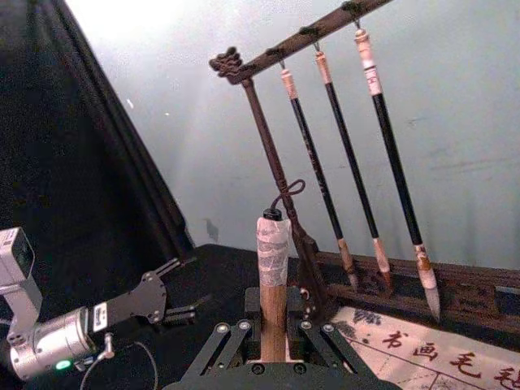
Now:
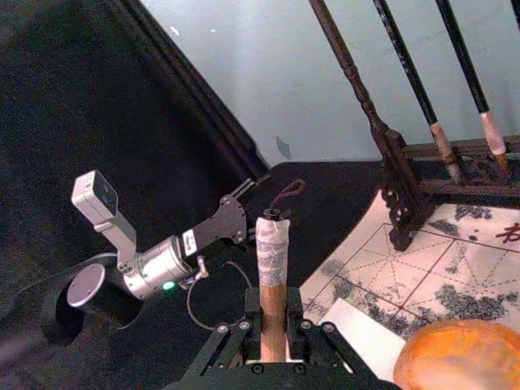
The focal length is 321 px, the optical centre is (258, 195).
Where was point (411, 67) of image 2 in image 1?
[327, 192]
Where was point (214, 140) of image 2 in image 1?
[145, 212]
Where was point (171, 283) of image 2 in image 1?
[67, 363]
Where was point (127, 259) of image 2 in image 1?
[23, 329]
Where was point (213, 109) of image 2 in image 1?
[150, 182]
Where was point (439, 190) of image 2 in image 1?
[342, 294]
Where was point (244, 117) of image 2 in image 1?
[180, 195]
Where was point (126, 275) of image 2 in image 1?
[14, 349]
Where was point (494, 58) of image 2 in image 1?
[386, 195]
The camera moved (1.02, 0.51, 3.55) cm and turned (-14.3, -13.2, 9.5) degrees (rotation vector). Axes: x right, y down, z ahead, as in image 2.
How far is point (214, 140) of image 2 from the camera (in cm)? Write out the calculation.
Same point in image 1: (145, 212)
Lens distortion: small
With the camera's turn undone = (145, 212) rotated by (14.3, 13.2, -9.5) degrees = (220, 144)
Parallax in x = 220 − 214 = 6 px, too small to triangulate
Estimated depth ≈ 97.1 cm
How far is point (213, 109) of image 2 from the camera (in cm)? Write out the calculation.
Same point in image 1: (150, 182)
Lens distortion: small
With the camera's turn undone = (150, 182) rotated by (14.3, 13.2, -9.5) degrees = (218, 114)
Parallax in x = 218 − 213 = 5 px, too small to triangulate
Estimated depth ≈ 94.3 cm
